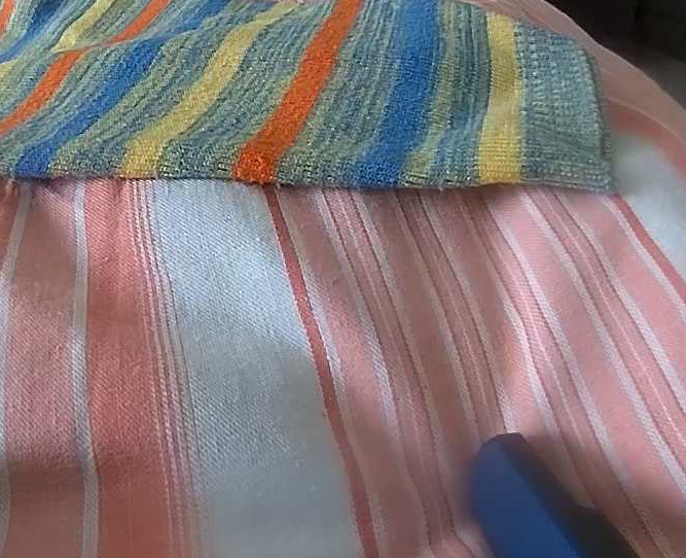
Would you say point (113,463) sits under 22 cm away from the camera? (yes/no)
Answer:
yes
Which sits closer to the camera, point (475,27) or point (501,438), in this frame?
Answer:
point (501,438)
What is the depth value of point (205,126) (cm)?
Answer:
15.4 cm
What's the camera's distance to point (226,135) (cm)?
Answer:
15.1 cm
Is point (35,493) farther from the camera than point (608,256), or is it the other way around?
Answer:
point (608,256)
